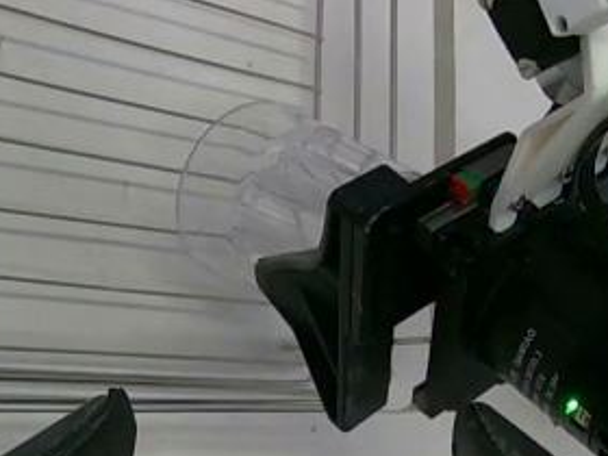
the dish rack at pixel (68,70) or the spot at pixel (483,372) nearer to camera the spot at pixel (483,372)
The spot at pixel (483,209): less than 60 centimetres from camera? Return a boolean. true
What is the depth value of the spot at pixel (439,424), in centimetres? approximately 50.7 centimetres
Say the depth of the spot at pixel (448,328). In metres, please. approximately 0.253 metres
